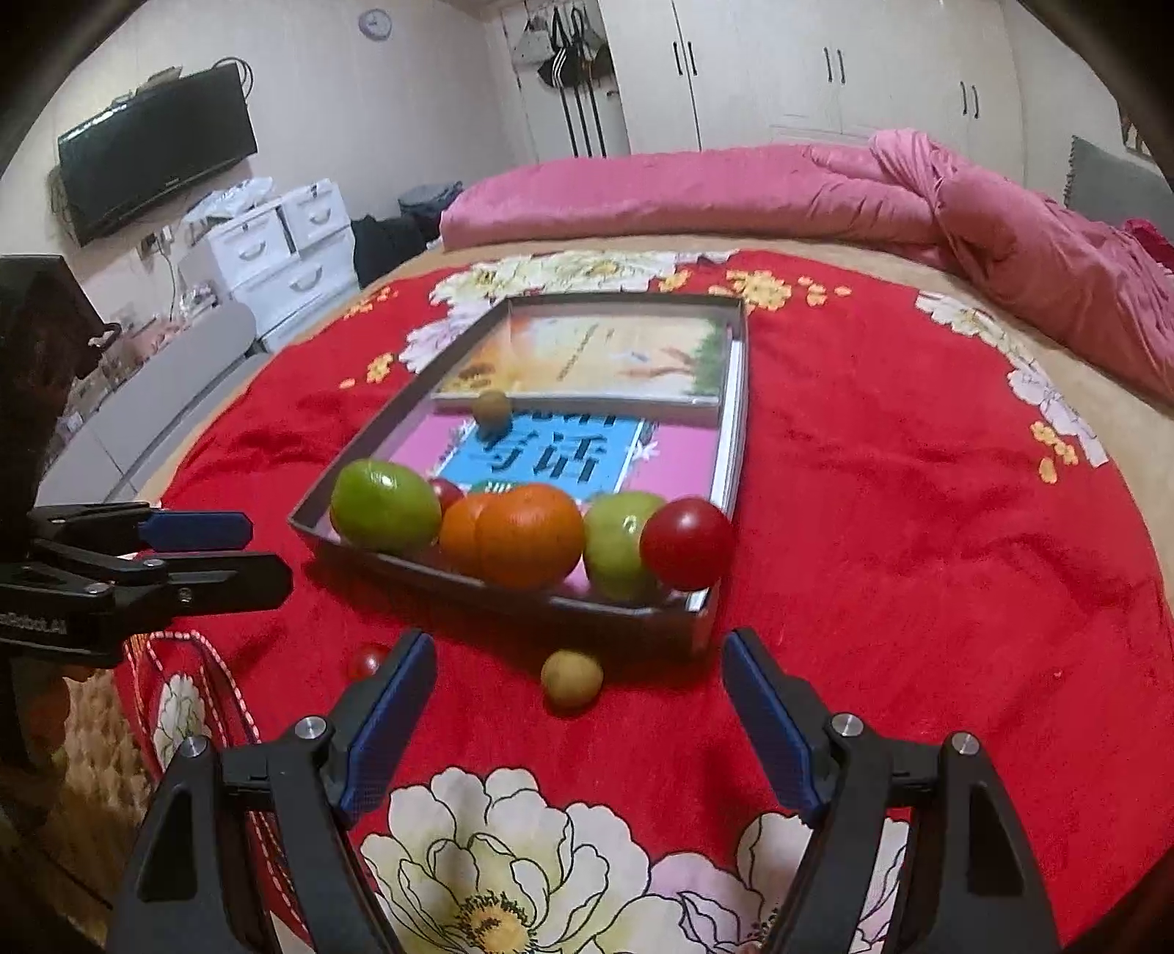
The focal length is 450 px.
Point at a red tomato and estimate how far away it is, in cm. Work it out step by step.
Location: (687, 541)
Edge pixels: (656, 511), (721, 577)
Span in the image = √((721 − 656)² + (577 − 511)²) = 93 px
True span ≈ 3.0 cm
Depth = focal length × true span ÷ span in the image = 450 × 3.0 ÷ 93 = 14.5 cm
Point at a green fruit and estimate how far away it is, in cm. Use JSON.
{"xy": [385, 508], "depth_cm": 18.0}
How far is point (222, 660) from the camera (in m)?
0.189
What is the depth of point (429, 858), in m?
0.124
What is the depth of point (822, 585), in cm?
17.2
